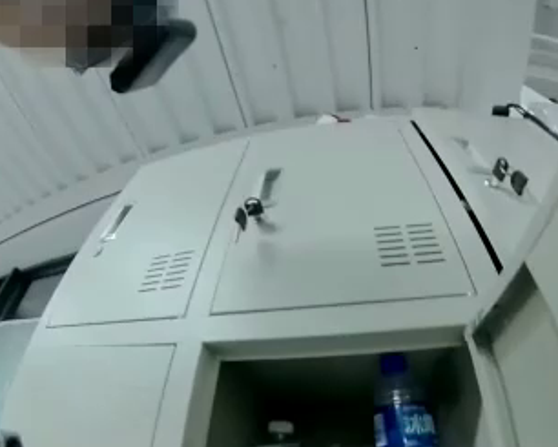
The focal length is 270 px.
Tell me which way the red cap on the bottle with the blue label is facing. The cap is blue, not red; it faces up.
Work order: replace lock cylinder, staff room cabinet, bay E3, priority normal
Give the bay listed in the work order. Bay E3
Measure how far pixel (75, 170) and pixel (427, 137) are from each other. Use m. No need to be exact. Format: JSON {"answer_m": 2.29}
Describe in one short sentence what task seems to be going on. Something seems to be being put into or taken out of an open locker.
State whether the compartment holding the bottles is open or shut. Open
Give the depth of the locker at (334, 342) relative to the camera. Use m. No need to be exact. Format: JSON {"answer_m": 0.22}
